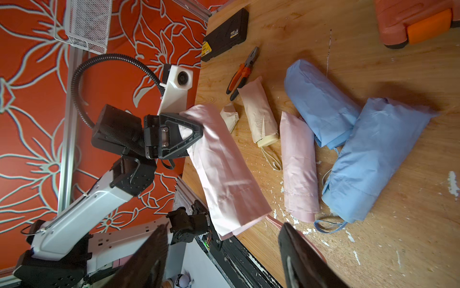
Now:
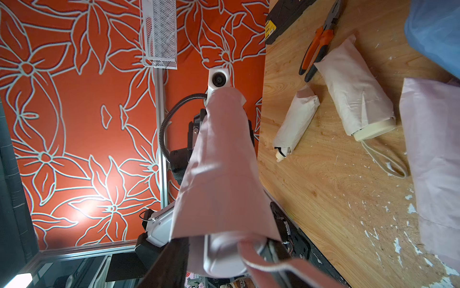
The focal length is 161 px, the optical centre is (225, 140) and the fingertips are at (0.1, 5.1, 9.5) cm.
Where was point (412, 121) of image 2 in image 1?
[284, 136]
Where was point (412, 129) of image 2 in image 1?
[284, 141]
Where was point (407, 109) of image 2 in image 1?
[282, 129]
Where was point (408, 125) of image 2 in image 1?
[282, 138]
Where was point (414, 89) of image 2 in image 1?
[285, 118]
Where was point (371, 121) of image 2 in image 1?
[266, 134]
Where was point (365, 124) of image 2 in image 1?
[263, 136]
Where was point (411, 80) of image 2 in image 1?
[284, 112]
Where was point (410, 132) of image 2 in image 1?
[283, 143]
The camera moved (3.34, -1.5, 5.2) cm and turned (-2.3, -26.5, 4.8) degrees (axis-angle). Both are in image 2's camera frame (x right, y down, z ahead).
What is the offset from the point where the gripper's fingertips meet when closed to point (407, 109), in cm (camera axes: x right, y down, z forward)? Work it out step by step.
In image 1: (282, 129)
Lens distortion: small
Corrected for the turn = (282, 129) rotated by (2.3, 26.5, -4.8) degrees = (390, 107)
Disparity in x = 390 - 407 = -17 px
Pixels from centre = 390 - 225 = 165 px
Depth = (focal length · move right - pixels from centre · move ahead) / disparity = (161 · 3.34 - 165 · 5.2) / (-17) = (537.74 - 858) / (-17) = -320.26 / (-17) = 18.8 cm
Right of the camera ≈ 21.4 cm
Down from the camera ≈ -3.3 cm
Offset = (right, down, depth) - fingertips = (21.4, -3.3, 18.8) - (0.1, 5.1, 9.5) = (21.3, -8.4, 9.3) cm
Is that point where the fingertips would close? no
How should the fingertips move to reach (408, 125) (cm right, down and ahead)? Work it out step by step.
In image 1: (282, 138)
Lens distortion: small
Corrected for the turn = (282, 138) rotated by (2.3, 26.5, -4.8) degrees = (391, 119)
Disparity in x = 391 - 408 = -17 px
Pixels from centre = 391 - 225 = 166 px
Depth = (focal length · move right - pixels from centre · move ahead) / disparity = (161 · 3.34 - 166 · 5.2) / (-17) = (537.74 - 863.2) / (-17) = -325.46 / (-17) = 19.1 cm
Right of the camera = (x - centre x) · depth / focal length = (408 - 225) · 19.1 / 161 = 21.7 cm
Down from the camera = (y - centre y) · depth / focal length = (125 - 140) · 19.1 / 161 = -1.8 cm
Offset = (right, down, depth) - fingertips = (21.7, -1.8, 19.1) - (0.1, 5.1, 9.5) = (21.6, -6.9, 9.6) cm
Is that point where the fingertips would close? no
